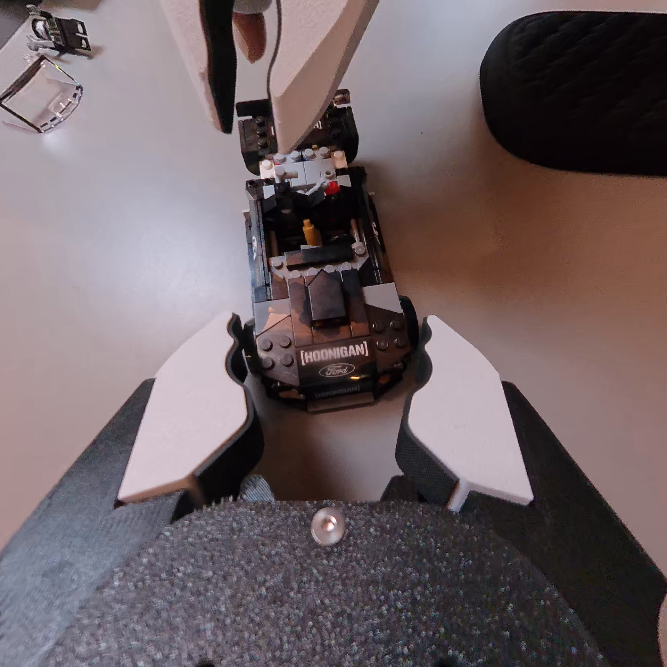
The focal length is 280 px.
Query: What distance is there between the surface at (116, 98) and the grey table at (108, 252) in inches?
Result: 5.1
Query: Looking at this photo, is the grey table at (108, 252) or the surface at (87, 88) farther from where the picture was taken?
Result: surface at (87, 88)
Query: What's the depth of the surface at (372, 343) in this frame in inches?
Result: 4.6
Query: What depth would a depth sensor at the camera report for the surface at (396, 254) in inches?
Result: 6.4
Query: Please tell me the depth of the surface at (39, 52) as seen from the camera. Report lengths in inches.
Result: 8.5
Query: What is the distance between the camera and the surface at (443, 476) in inches?
Result: 2.5
Query: Please compare the surface at (62, 657) and the surface at (116, 98) and say which is nearer to the camera.
Result: surface at (62, 657)
Query: How far off is the surface at (62, 657) from the surface at (39, 52) in inches?
Result: 14.5
